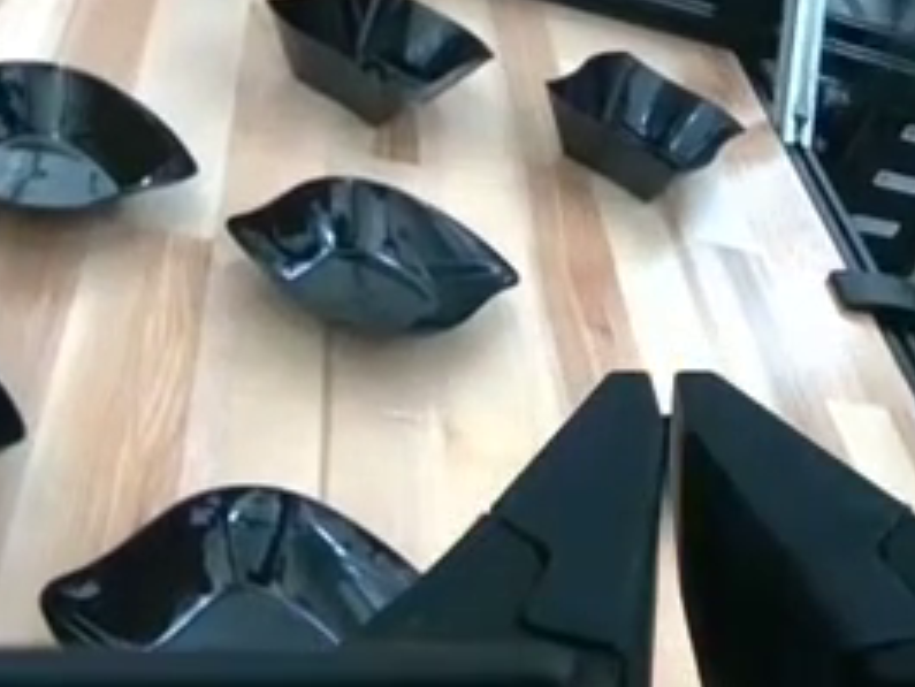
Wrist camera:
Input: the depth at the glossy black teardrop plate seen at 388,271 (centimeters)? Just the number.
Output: 42.3
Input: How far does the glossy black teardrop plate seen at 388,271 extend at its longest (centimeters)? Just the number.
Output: 8.8
